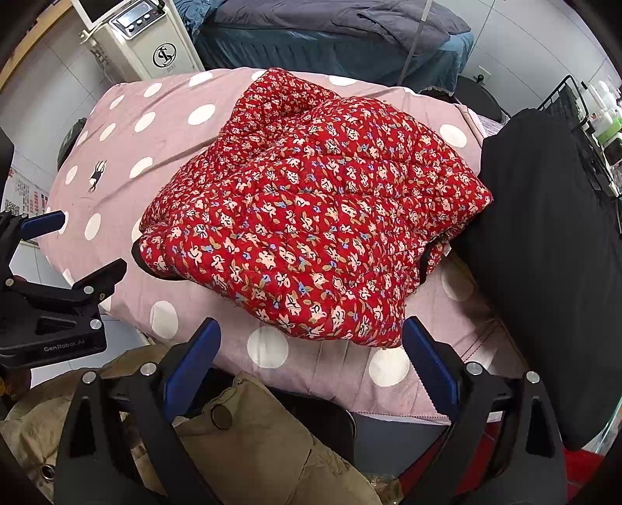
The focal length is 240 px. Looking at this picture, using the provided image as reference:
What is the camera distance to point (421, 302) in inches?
13.85

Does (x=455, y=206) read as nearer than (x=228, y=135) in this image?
Yes

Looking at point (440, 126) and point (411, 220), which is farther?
point (440, 126)

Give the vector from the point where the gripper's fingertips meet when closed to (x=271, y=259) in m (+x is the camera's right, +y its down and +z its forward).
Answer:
(-0.027, -0.033, 0.046)

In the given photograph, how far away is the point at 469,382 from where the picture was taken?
0.203ft

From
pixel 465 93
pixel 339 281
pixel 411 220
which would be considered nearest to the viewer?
pixel 339 281

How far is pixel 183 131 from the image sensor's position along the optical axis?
461 mm

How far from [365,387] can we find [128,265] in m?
0.510

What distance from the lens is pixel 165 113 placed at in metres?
0.483

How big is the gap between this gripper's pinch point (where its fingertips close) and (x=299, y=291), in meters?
0.044

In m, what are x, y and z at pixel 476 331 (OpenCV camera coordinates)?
(0.292, 0.132, 0.327)

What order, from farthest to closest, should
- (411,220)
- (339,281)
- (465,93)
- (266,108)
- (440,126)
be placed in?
(465,93) > (440,126) > (266,108) > (411,220) > (339,281)

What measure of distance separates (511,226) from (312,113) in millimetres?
323

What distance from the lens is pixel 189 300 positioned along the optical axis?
383mm

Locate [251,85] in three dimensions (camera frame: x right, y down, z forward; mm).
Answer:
(-89, -271, 306)

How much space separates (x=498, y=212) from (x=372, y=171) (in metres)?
0.189

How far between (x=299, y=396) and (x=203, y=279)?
0.296 metres

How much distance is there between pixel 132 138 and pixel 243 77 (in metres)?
0.348

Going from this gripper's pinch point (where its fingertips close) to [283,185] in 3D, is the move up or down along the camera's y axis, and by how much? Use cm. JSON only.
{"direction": "up", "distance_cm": 9.9}

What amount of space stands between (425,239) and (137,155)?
2.125ft

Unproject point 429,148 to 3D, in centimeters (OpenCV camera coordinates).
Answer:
(13.9, -12.2, 23.0)

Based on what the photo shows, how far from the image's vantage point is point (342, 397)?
13.55 inches

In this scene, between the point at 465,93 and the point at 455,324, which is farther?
the point at 465,93

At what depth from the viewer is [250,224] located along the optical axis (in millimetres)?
195

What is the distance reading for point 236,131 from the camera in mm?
324

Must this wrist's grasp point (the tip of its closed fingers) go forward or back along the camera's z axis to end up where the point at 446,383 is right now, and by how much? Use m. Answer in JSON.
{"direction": "back", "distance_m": 0.060}

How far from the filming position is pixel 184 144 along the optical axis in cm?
45.1
